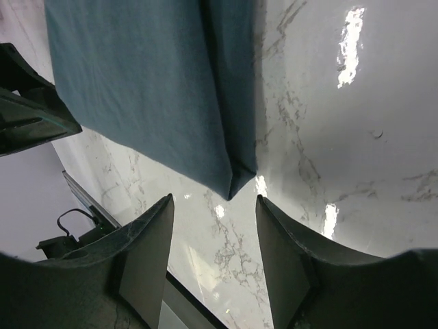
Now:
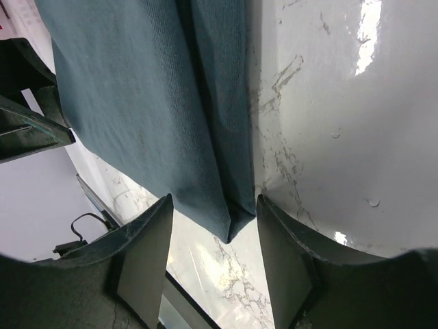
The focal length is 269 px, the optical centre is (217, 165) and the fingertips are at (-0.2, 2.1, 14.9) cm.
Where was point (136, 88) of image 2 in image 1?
[139, 38]
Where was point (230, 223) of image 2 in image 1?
[231, 179]
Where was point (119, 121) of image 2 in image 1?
[118, 79]
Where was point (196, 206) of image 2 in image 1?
[197, 159]
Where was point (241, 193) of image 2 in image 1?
[243, 147]
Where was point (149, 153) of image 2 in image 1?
[150, 108]
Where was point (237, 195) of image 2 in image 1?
[239, 149]
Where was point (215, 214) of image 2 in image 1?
[216, 165]
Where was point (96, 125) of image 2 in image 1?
[92, 93]
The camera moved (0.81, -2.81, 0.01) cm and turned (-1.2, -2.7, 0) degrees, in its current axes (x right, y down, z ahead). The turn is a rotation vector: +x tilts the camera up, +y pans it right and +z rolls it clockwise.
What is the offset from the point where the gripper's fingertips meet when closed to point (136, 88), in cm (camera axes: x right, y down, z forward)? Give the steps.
Match in image 1: (139, 38)
Lens distortion: small
Corrected for the turn = (139, 38) rotated by (1.2, 2.7, 0) degrees = (152, 33)
Shift in y = 33 − 88 = -55 px
Pixels from centre = 33 − 165 = -132 px
Depth = (focal length × move down − pixels from centre × move ahead) ÷ shift = (269 × (-2.81) − (-132) × 0.01) ÷ (-55) = (-755.89 − (-1.32)) ÷ (-55) = -754.57 ÷ (-55) = 13.7 cm
Right of the camera = (x − centre x) × depth ÷ focal length = (136 − 217) × 13.7 ÷ 269 = -4.1 cm
Down from the camera = (y − centre y) × depth ÷ focal length = (88 − 165) × 13.7 ÷ 269 = -3.9 cm
From the fingertips = (right, down, depth) − fingertips = (-4.1, -3.9, 13.7) − (-0.2, 2.1, 14.9) = (-3.9, -6.0, -1.2) cm
If I closed now, would that point be between the fingertips? no
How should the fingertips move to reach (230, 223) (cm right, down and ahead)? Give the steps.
Match in image 1: (231, 179)
Lens distortion: small
Corrected for the turn = (231, 179) rotated by (1.2, 2.7, 0) degrees = (244, 173)
Shift in y = 173 − 223 = -50 px
Pixels from centre = 173 − 165 = 8 px
Depth = (focal length × move down − pixels from centre × move ahead) ÷ shift = (269 × (-2.81) − 8 × 0.01) ÷ (-50) = (-755.89 − 0.08) ÷ (-50) = -755.97 ÷ (-50) = 15.1 cm
Right of the camera = (x − centre x) × depth ÷ focal length = (230 − 217) × 15.1 ÷ 269 = 0.7 cm
Down from the camera = (y − centre y) × depth ÷ focal length = (223 − 165) × 15.1 ÷ 269 = 3.3 cm
From the fingertips = (right, down, depth) − fingertips = (0.7, 3.3, 15.1) − (-0.2, 2.1, 14.9) = (0.9, 1.2, 0.2) cm
If I closed now, would that point be between the fingertips? yes
